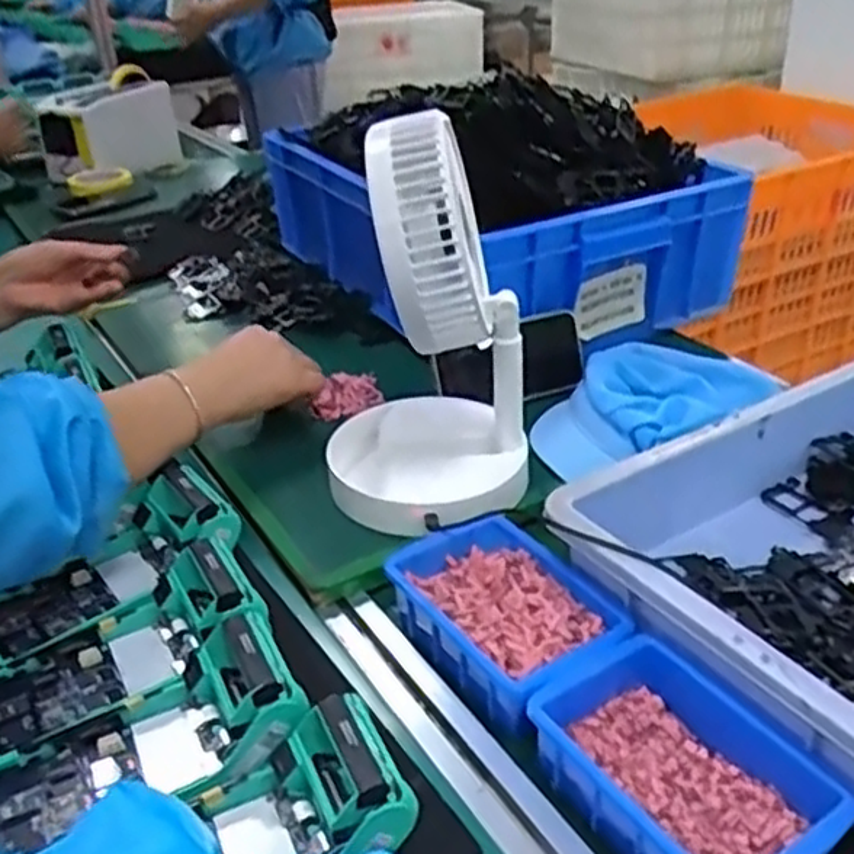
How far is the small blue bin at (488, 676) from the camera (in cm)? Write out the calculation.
Edges: (430, 534), (562, 674)
Real size ≈ 12.4 cm
Size in pixels = √((562 − 430)² + (674 − 534)²) = 192 px
Focal length ≈ 910 px
Distance from the camera = focal length × real size ÷ size in pixels = 910 × 12.4 ÷ 192 = 58.8 cm
